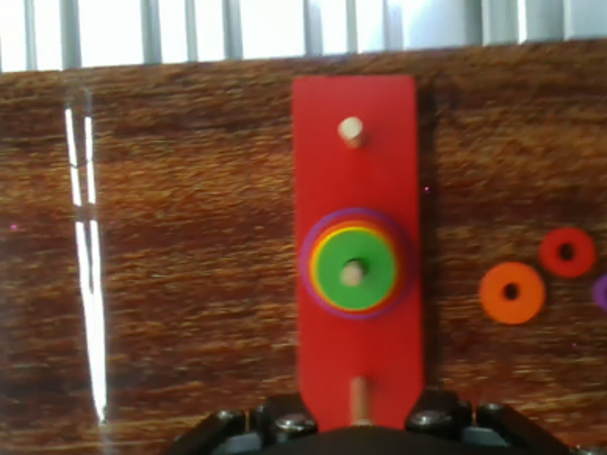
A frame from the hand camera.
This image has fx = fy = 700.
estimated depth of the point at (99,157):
0.36 m
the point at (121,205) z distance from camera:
0.36 m
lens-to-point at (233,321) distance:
0.36 m
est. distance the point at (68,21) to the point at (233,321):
0.17 m
